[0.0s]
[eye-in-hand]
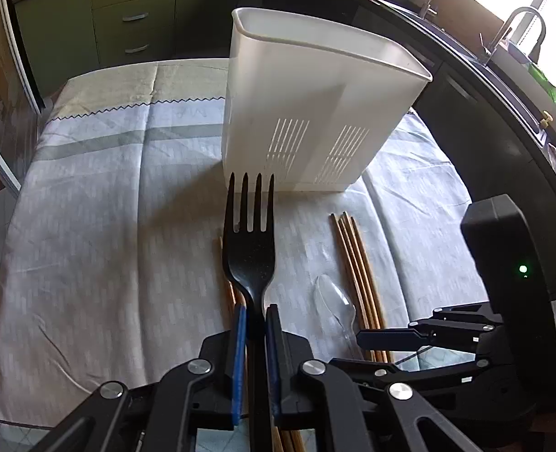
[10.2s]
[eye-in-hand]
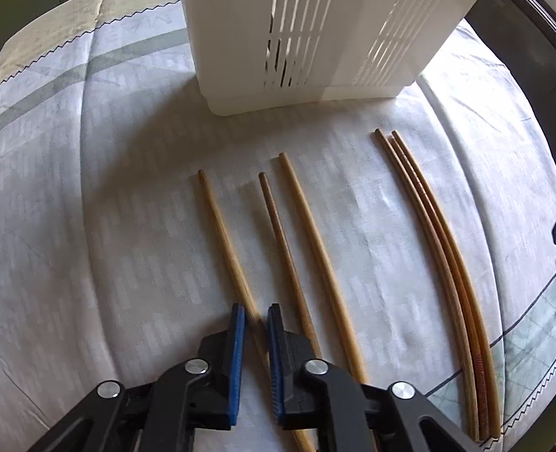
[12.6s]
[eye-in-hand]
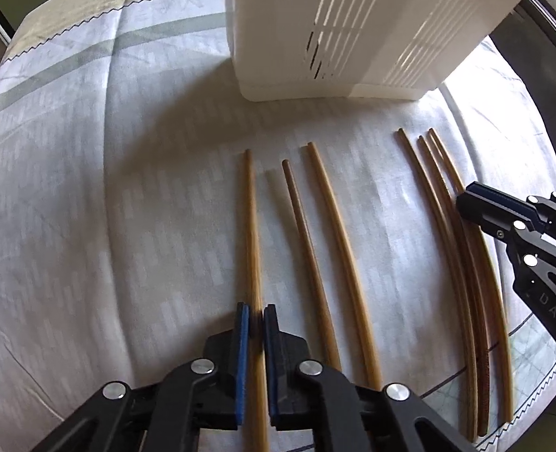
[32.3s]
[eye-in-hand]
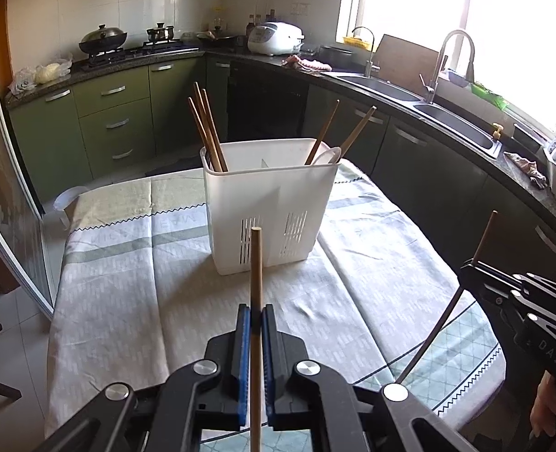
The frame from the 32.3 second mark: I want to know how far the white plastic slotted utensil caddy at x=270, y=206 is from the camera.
30.0 cm.
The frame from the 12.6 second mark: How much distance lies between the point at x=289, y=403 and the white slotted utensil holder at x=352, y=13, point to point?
14.5 cm.
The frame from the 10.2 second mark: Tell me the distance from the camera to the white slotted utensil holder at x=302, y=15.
8.9 cm.
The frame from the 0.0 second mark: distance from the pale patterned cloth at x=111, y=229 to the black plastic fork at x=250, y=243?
15.2 cm.
